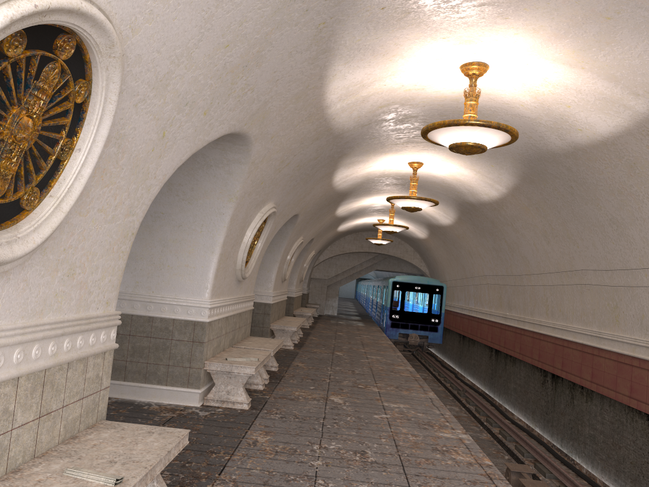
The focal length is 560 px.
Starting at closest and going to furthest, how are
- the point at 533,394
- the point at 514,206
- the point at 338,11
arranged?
the point at 338,11 → the point at 514,206 → the point at 533,394

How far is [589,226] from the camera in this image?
8358 millimetres

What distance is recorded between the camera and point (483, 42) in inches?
213

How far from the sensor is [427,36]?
205 inches

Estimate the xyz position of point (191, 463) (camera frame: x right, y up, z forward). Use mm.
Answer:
(-1078, -1789, 4565)

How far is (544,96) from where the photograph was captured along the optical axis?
6.33m

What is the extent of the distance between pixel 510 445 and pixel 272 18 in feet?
29.4

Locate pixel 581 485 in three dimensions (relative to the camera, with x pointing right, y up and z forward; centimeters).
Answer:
(344, -324, 752)

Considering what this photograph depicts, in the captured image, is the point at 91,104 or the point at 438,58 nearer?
the point at 91,104

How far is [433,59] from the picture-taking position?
5.81 m

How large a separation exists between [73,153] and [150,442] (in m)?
1.77

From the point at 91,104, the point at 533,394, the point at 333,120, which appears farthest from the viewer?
the point at 533,394

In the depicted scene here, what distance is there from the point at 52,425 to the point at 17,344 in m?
0.69

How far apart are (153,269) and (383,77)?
3.44 meters

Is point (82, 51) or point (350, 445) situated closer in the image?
point (82, 51)

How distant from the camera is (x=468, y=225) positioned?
47.1 feet

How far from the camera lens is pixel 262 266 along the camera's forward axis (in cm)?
1258

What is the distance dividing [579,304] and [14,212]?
901 centimetres

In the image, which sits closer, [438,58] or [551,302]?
[438,58]

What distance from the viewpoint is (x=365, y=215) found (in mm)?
19068

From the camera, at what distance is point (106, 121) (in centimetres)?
277

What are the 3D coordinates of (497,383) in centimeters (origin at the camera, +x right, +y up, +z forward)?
(439, -356, 1430)

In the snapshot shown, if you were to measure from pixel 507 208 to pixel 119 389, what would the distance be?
7823mm
